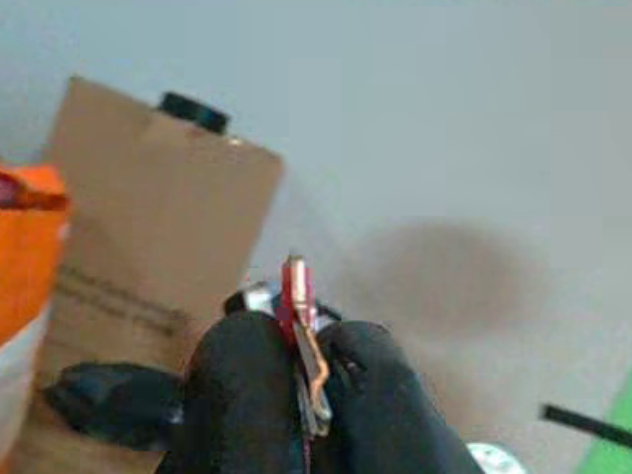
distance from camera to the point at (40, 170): 18.7 inches
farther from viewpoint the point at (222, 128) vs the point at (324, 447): the point at (222, 128)
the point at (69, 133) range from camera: 20.0 inches
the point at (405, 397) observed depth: 2.8 inches
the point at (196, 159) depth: 20.5 inches
